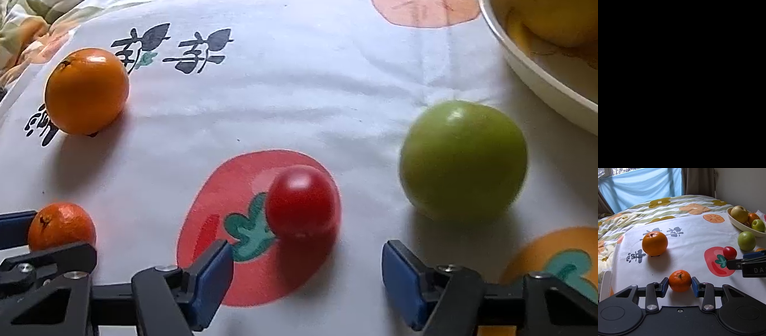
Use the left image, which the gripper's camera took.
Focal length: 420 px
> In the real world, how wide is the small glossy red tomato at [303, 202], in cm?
3.2 centimeters
